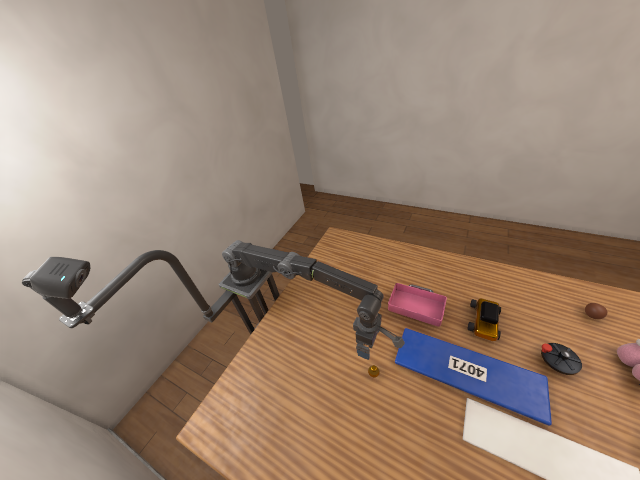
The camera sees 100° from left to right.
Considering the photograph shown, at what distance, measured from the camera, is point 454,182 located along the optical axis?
8.677 ft

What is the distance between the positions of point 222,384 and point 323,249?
0.830 meters

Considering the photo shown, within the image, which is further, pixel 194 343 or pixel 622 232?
pixel 622 232

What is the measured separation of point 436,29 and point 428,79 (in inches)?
12.87

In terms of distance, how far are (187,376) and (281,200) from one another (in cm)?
169.3

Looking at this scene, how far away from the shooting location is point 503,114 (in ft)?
6.993

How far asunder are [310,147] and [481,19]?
184.6cm

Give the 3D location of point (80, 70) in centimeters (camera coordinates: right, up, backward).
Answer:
(-105.2, 74.5, -117.5)

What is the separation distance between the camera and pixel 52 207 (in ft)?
3.900

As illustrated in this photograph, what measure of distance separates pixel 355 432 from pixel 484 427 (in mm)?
401

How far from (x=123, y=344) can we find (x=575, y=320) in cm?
227.6

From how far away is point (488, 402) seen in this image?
88.9 cm

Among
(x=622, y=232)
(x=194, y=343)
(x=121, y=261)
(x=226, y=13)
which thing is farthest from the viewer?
(x=622, y=232)

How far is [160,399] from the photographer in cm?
175.8

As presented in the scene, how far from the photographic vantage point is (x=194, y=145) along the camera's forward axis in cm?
173.8

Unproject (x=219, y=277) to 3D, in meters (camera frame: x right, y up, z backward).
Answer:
(-0.822, -0.307, -2.187)

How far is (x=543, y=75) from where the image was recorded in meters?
1.890

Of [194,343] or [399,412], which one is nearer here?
[399,412]

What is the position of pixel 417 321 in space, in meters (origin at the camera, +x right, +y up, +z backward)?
(0.416, -0.348, -1.142)

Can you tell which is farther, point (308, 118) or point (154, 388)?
point (308, 118)

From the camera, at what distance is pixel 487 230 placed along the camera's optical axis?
8.439 feet

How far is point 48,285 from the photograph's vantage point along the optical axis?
1.778 ft

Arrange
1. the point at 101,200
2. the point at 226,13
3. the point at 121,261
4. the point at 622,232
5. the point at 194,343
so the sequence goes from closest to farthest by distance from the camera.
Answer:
the point at 101,200, the point at 121,261, the point at 226,13, the point at 194,343, the point at 622,232
